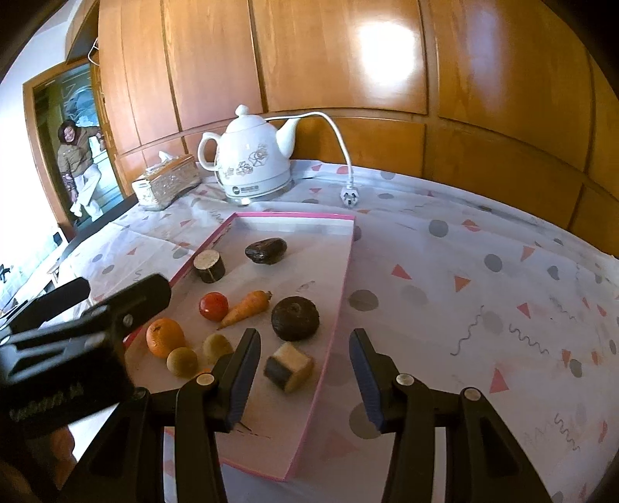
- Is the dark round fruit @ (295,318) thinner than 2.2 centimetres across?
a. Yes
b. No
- b
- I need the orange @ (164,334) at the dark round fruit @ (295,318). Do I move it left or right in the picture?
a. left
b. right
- b
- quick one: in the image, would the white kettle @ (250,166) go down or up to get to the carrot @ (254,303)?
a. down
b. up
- a
